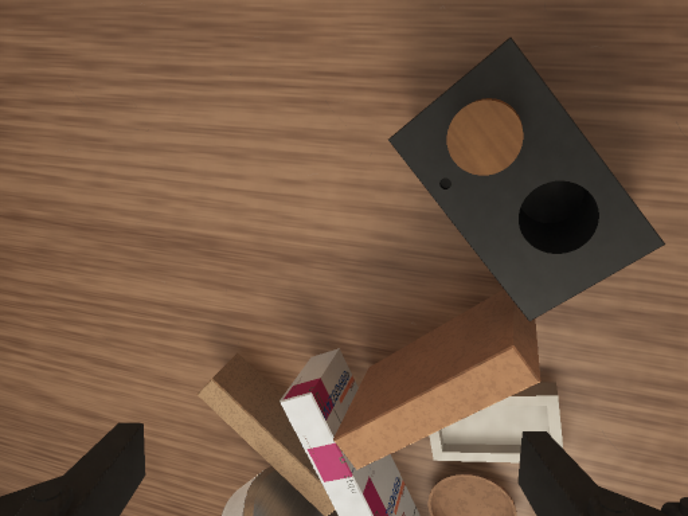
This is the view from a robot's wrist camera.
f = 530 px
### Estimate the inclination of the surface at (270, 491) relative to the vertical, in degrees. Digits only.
0

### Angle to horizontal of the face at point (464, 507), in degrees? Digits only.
0

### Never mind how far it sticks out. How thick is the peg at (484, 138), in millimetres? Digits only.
27

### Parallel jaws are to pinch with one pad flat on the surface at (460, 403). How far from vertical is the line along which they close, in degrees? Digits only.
0

